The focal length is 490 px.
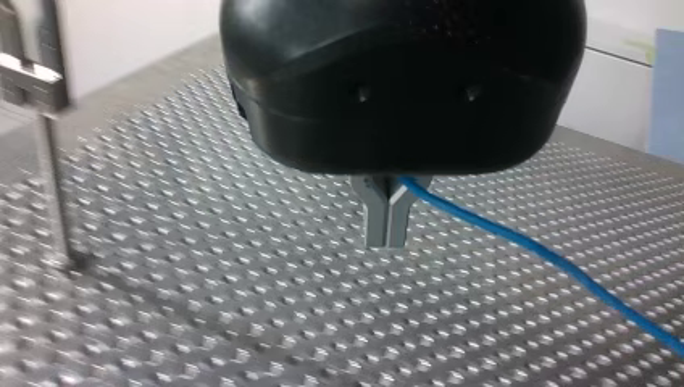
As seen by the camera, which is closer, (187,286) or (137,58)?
(187,286)

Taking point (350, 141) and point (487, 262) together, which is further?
point (487, 262)

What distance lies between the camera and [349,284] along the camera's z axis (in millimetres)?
340

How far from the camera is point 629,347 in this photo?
1.154 feet

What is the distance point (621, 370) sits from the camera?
331 mm

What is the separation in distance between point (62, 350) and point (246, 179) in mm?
196

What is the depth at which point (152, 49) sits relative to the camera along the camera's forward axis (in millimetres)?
1142

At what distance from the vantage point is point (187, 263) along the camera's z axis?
1.057ft

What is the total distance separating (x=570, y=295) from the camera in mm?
383

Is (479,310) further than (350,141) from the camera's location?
Yes

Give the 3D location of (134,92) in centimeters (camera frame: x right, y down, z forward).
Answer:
(-21.2, -11.2, 49.3)

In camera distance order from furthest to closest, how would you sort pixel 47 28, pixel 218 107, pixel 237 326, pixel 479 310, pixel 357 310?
pixel 218 107 → pixel 479 310 → pixel 357 310 → pixel 237 326 → pixel 47 28

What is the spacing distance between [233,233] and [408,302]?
0.444 feet

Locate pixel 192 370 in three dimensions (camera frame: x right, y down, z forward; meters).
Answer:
(-0.082, 0.088, 0.263)

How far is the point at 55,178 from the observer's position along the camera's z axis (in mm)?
266

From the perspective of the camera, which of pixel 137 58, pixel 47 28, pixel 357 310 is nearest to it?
pixel 47 28

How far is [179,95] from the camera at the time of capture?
508 mm

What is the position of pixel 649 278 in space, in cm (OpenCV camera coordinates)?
(26.4, 6.4, 42.9)

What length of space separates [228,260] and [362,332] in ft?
0.338

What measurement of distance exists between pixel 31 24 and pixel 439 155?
0.733 ft

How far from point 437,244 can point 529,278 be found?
0.076m

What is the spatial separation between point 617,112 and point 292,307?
96.9 cm

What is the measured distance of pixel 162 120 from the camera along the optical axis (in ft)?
1.516
